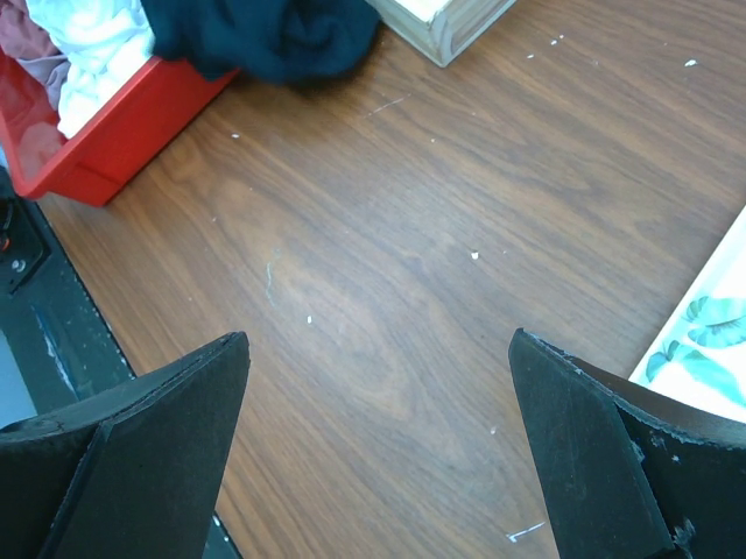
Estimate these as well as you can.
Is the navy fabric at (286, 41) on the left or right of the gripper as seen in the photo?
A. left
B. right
A
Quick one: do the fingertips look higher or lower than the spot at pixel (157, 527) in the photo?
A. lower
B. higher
B
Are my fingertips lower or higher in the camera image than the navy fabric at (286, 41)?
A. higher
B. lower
B
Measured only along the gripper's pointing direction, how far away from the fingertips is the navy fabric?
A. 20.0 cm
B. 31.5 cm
B
